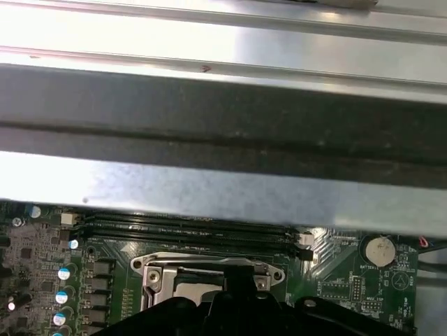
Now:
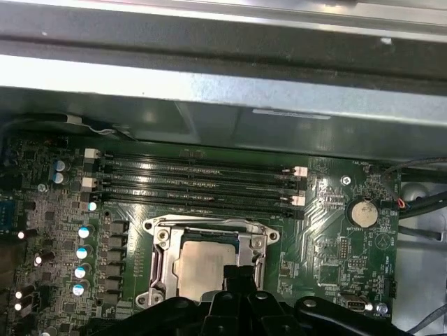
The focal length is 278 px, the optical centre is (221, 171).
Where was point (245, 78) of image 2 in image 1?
[251, 174]
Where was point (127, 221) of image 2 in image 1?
[113, 259]
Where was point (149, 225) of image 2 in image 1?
[138, 263]
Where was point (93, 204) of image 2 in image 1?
[75, 241]
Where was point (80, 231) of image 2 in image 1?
[60, 272]
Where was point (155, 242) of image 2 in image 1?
[145, 284]
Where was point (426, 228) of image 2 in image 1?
[445, 262]
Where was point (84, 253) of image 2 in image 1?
[65, 297]
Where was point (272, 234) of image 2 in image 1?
[276, 274]
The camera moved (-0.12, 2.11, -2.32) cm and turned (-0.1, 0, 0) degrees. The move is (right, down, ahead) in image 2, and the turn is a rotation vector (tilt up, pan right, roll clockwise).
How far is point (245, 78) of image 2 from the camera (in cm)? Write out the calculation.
Match in image 1: (251, 174)
Lens distortion: small
With the camera's turn undone = (251, 174) rotated by (0.1, 0, 0) degrees = (251, 174)
Parallax in y = 174 - 78 = 96 px
Pixels from centre = 174 - 171 = 3 px
Depth = (focal length * move down - pixels from centre * move ahead) / parallax = (278 * 2.11 - 3 * (-2.32)) / 96 = (586.58 - (-6.96)) / 96 = 593.54 / 96 = 6.2 cm
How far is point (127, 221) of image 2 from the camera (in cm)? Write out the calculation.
Match in image 1: (113, 259)
Lens distortion: small
With the camera's turn undone = (113, 259) rotated by (0.1, 0, 0) degrees = (113, 258)
Parallax in y = 258 - 221 = 37 px
Pixels from centre = 258 - 171 = 87 px
Depth = (focal length * move down - pixels from centre * move ahead) / parallax = (278 * 2.11 - 87 * (-2.32)) / 37 = (586.58 - (-201.84)) / 37 = 788.42 / 37 = 21.3 cm
